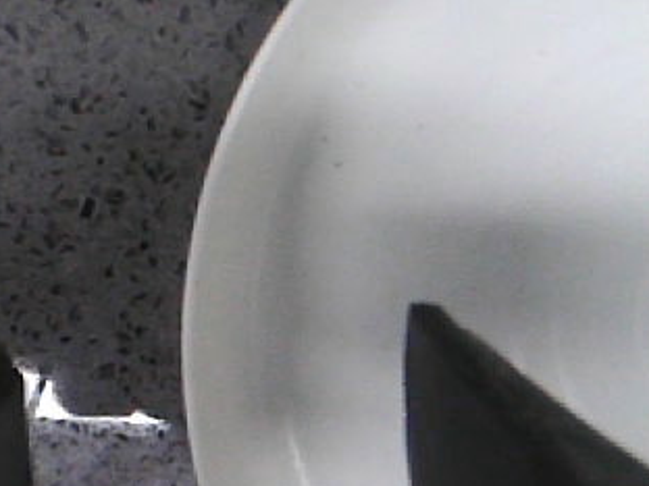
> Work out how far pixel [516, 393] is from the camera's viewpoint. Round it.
11 centimeters
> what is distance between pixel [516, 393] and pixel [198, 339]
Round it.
7 centimeters
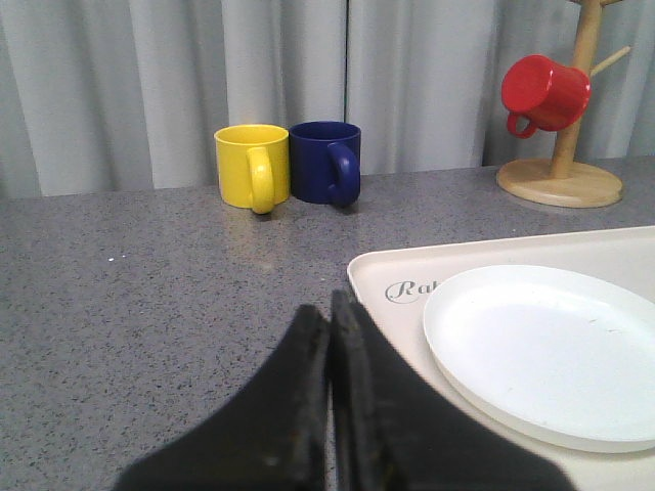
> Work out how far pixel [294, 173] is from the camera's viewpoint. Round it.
62 centimeters
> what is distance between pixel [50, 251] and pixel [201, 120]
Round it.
25 centimeters
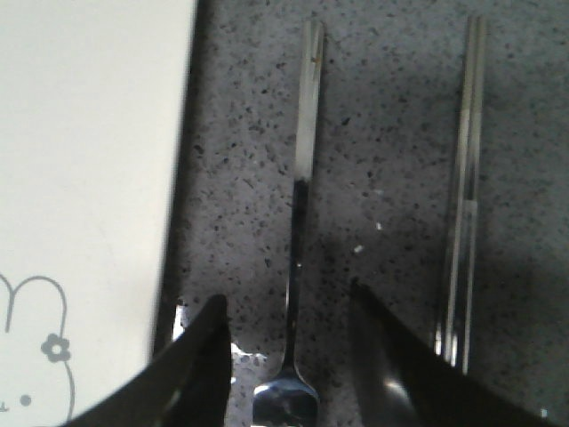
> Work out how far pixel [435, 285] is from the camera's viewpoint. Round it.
17 centimeters
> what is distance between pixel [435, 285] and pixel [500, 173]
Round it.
5 centimeters
